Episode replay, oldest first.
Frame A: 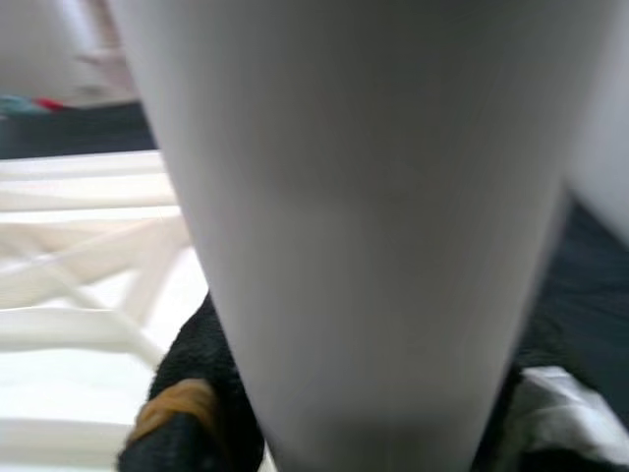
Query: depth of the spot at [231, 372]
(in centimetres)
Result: It's roughly 6.3 cm from the lens.
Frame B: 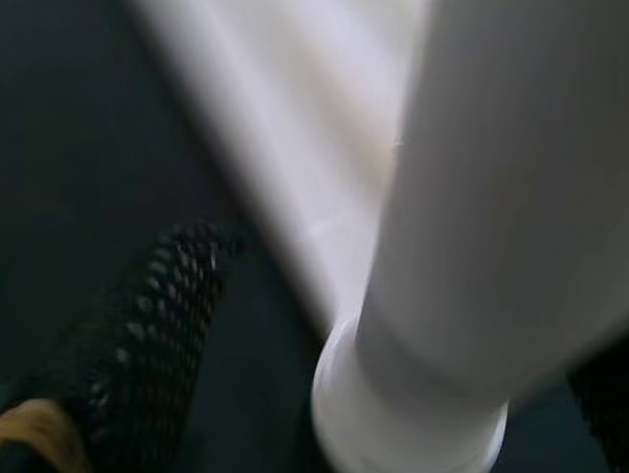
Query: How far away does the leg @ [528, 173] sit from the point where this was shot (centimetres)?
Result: Maybe 4.9 cm.
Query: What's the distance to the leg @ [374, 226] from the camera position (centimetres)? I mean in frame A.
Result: 4.9 cm or so.
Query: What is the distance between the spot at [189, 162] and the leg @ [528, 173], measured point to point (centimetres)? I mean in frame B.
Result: Roughly 18.5 cm.
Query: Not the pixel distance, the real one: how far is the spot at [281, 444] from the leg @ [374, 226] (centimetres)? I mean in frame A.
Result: It's about 4.0 cm.
